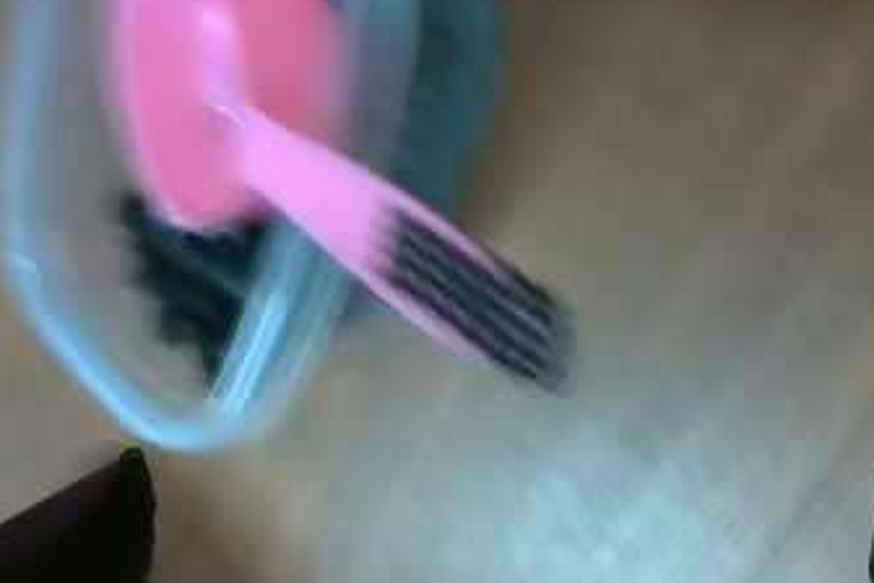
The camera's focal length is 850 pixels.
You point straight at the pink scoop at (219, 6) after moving 0.068 metres to the left and 0.033 metres up.
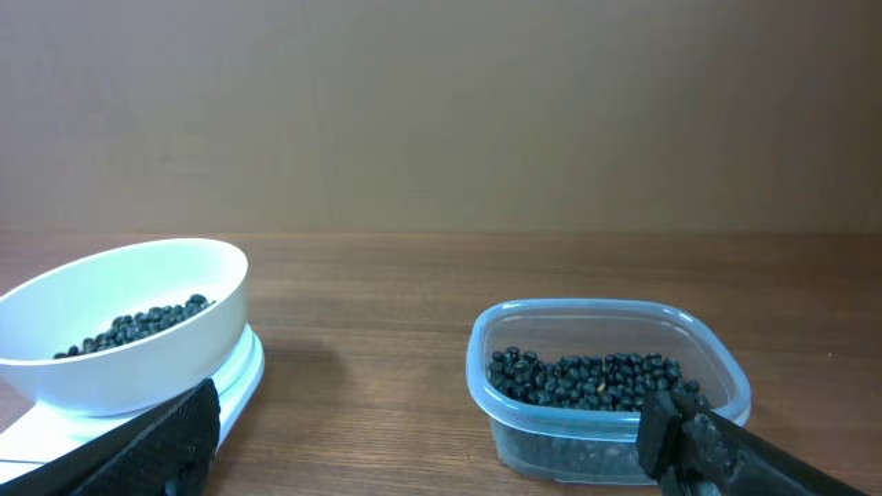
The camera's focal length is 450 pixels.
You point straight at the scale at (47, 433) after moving 0.266 metres to the left and 0.170 metres down.
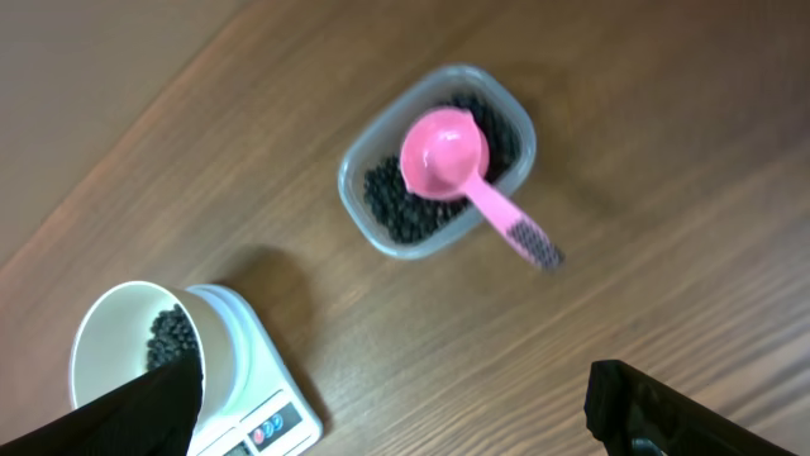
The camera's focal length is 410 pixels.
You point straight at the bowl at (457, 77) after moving 0.044 metres to the right and 0.043 metres up.
